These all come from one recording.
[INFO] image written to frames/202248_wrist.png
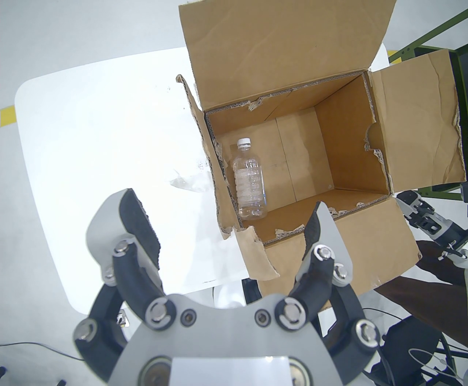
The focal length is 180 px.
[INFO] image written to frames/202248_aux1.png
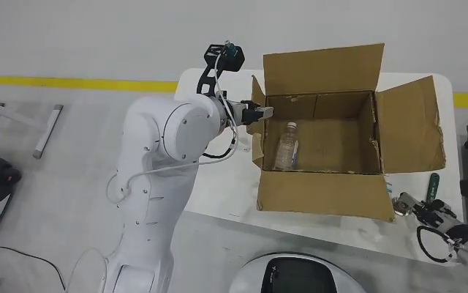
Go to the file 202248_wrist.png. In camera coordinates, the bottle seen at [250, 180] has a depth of 15.3 inches.
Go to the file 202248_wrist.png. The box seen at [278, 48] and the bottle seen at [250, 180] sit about 9.2 inches from each other.
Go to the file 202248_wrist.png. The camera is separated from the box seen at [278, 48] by 8.5 inches.
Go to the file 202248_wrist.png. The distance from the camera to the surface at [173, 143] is 16.2 inches.
